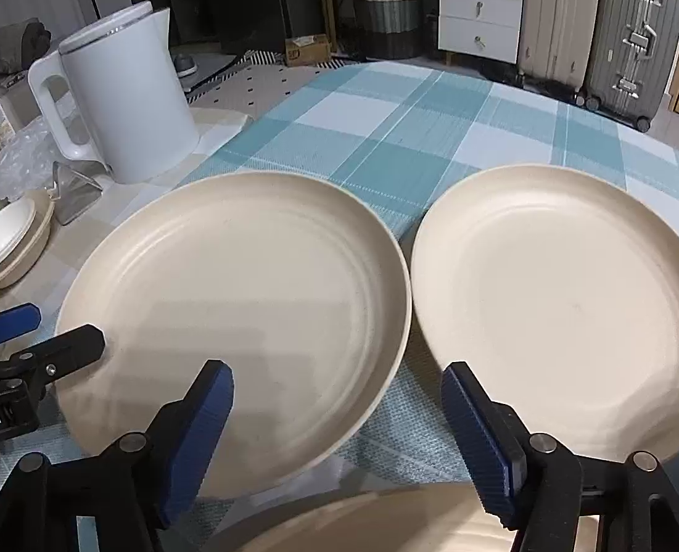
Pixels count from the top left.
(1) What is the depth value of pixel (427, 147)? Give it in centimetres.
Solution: Its depth is about 32.6 centimetres.
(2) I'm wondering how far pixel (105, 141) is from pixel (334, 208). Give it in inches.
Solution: That's roughly 16.7 inches.
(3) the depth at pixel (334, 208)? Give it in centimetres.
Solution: Pixel (334, 208) sits about 24.5 centimetres away.
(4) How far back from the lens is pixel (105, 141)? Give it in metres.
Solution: Around 0.449 metres.
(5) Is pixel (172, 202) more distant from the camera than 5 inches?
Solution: yes
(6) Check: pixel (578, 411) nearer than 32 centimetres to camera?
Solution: yes
